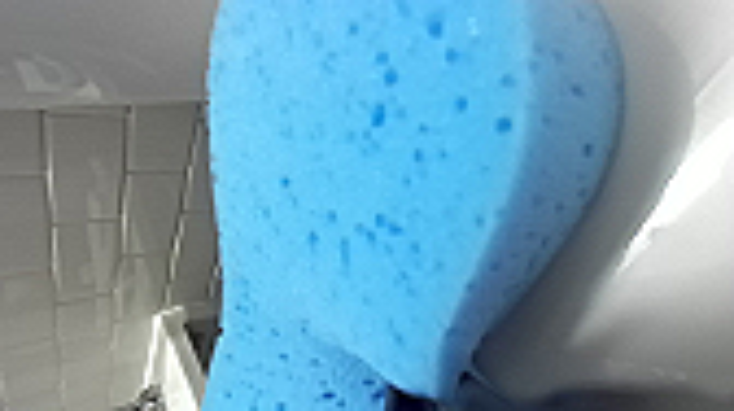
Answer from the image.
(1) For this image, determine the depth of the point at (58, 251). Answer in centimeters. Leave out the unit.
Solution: 52.0
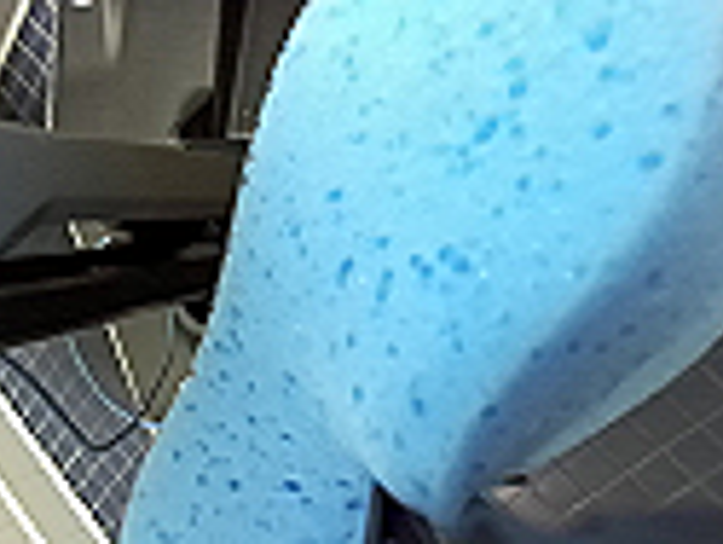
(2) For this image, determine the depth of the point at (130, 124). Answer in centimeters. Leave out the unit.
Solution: 51.5
